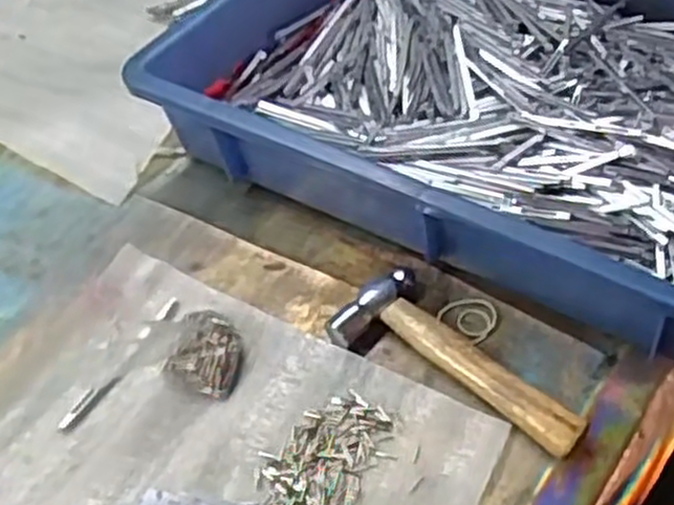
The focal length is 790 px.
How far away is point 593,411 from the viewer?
1.401 ft

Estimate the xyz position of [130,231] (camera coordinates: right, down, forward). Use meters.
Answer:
(-0.122, -0.014, 0.548)

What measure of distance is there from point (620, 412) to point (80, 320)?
1.029 ft

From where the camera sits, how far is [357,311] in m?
0.47

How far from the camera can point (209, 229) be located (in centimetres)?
54.1

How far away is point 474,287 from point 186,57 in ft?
0.78

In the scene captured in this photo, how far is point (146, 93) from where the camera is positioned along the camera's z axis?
51.9cm

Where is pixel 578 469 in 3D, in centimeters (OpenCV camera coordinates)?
(12.9, 11.7, 40.9)

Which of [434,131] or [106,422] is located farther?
[434,131]

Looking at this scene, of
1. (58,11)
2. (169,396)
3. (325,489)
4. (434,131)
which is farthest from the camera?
(58,11)

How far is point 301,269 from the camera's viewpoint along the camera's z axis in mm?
511

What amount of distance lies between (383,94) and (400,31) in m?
0.07

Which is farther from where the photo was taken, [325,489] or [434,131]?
[434,131]

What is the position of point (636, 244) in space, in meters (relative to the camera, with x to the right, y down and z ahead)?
(0.176, -0.005, 0.442)

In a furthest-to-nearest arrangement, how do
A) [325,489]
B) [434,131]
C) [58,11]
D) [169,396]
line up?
[58,11] > [434,131] > [169,396] > [325,489]

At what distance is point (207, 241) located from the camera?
53.7cm

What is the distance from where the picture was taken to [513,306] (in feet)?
1.55

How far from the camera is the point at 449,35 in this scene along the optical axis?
577mm

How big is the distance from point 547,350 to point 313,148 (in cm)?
17.9

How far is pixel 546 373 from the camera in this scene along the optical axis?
0.44m

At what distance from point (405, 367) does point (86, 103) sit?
30.1 cm

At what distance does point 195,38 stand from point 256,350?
0.21 meters
